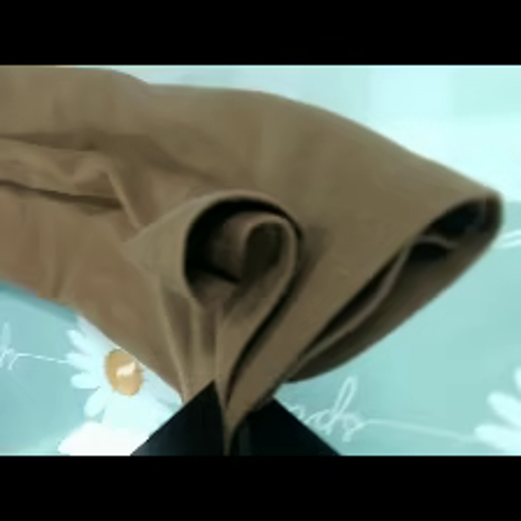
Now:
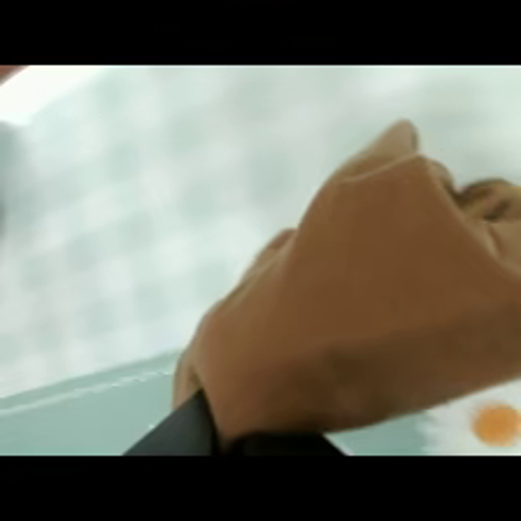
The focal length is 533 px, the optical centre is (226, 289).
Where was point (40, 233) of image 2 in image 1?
out of view
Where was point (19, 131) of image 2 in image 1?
out of view
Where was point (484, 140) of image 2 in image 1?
out of view
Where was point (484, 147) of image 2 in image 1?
out of view
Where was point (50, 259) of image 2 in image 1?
out of view
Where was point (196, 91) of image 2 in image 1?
out of view
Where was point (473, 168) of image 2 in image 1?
out of view
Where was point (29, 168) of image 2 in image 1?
out of view
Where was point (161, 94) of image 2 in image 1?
out of view
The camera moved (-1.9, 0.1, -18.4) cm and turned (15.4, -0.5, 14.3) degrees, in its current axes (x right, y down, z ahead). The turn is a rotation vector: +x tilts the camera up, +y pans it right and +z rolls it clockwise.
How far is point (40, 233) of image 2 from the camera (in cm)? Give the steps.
Match in image 1: out of view, so can't triangulate
Depth by eye: about 64.8 cm
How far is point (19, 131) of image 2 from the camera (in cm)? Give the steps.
Match in image 1: out of view, so can't triangulate
Depth by eye: about 64.7 cm
